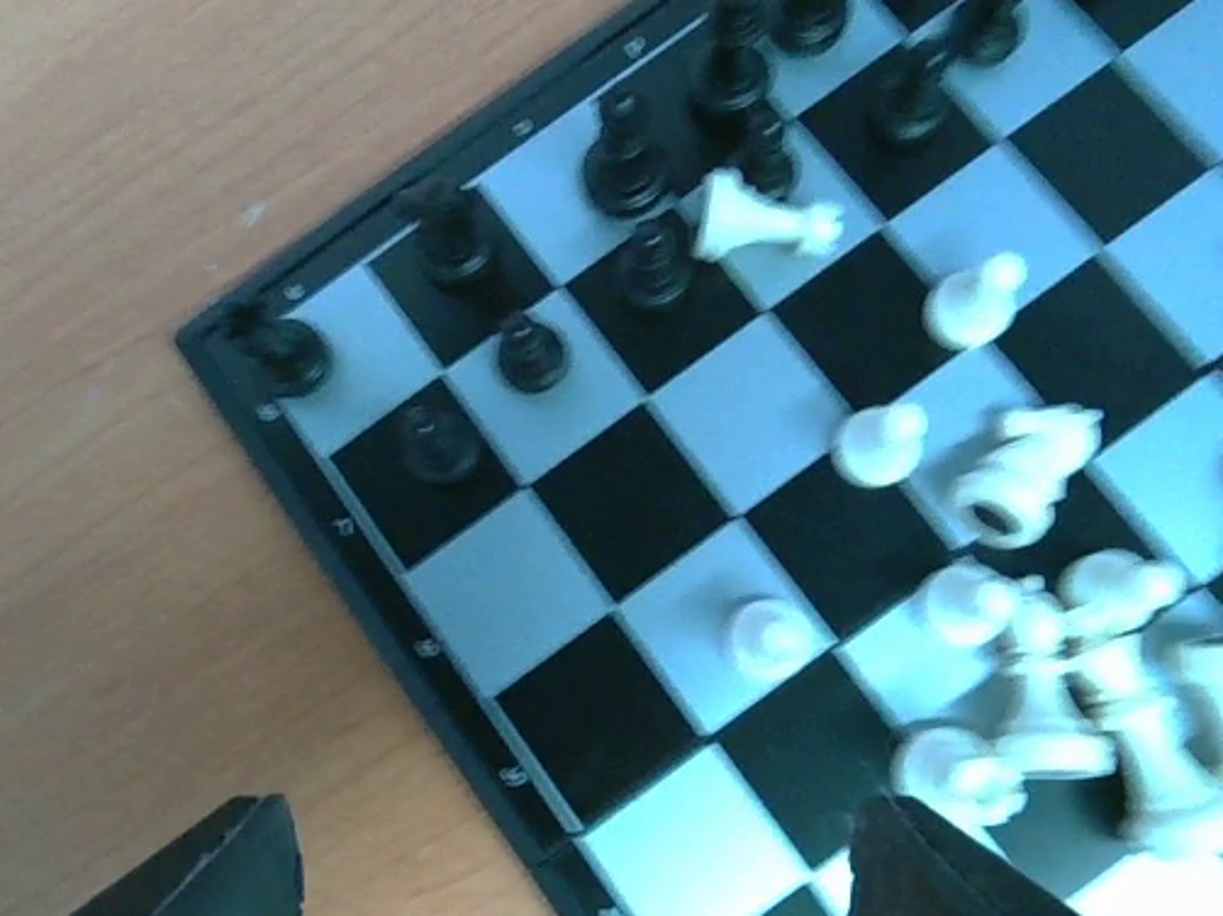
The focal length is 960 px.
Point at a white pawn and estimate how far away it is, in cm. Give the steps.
Position in the image: (970, 305)
Endpoints: (927, 326), (1021, 286)
Size in the image = sqrt((1021 - 927)**2 + (326 - 286)**2) = 102 px
Actual size ~ 1.9 cm
Depth = focal length * actual size / size in the image = 960 * 1.9 / 102 = 17.9 cm
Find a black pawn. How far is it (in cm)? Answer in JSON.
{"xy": [622, 164], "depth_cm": 19.5}
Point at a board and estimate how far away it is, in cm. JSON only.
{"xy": [1165, 135], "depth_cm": 20.0}
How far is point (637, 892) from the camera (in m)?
0.187
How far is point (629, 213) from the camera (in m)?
0.205
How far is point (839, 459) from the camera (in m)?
0.192
